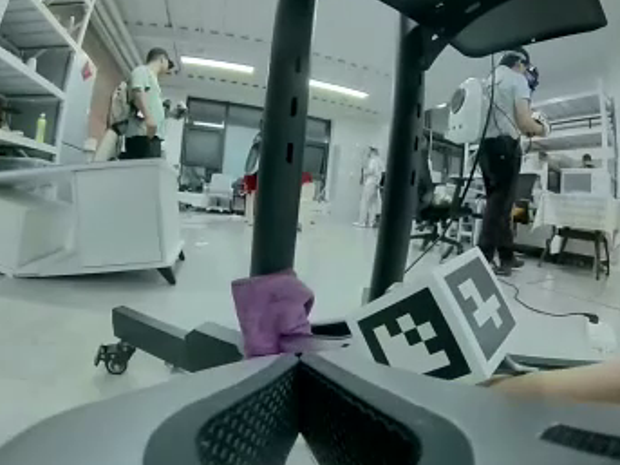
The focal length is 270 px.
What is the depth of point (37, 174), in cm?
71.7
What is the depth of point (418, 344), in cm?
13.3
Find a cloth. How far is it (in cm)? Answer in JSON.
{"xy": [272, 310], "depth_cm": 26.7}
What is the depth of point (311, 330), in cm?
27.3
